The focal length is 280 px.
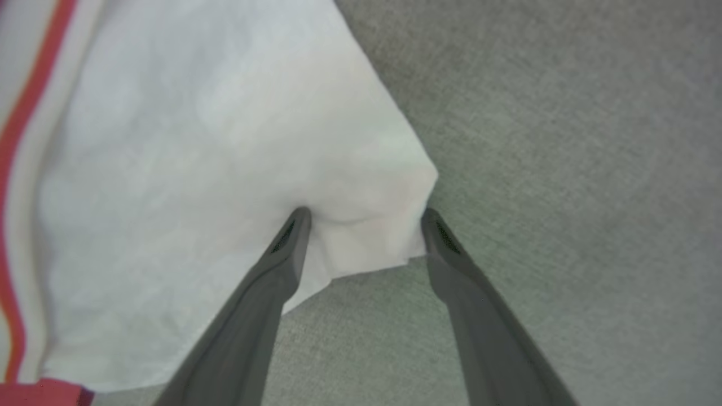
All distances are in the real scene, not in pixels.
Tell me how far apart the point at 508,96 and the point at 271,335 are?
95 mm

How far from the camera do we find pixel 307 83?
0.274 ft

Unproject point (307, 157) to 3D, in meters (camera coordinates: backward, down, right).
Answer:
(-0.094, -0.015, -0.018)

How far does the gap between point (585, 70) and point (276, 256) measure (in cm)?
10.8

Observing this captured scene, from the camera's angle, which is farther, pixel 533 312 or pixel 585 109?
pixel 533 312

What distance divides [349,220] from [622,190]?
0.10 metres

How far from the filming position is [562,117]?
8.4cm

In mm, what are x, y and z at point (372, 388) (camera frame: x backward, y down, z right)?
(-129, 89, 6)

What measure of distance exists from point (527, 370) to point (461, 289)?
0.076ft

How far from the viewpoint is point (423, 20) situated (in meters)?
0.07

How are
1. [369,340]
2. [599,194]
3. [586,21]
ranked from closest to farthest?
[586,21] < [599,194] < [369,340]

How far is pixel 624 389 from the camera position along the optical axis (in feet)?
0.44

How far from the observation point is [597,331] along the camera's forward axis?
4.67 inches

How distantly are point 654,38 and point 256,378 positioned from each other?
14.5 centimetres

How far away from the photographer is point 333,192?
100 millimetres

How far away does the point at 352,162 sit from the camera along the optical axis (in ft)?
0.31

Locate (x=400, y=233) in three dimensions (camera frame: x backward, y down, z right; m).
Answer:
(-0.099, 0.011, 0.015)

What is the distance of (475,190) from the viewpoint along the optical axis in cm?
9.2

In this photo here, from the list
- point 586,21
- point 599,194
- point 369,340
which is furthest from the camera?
point 369,340

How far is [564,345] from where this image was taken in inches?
4.79

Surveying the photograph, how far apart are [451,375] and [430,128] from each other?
0.12 m

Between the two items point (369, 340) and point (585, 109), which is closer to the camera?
point (585, 109)
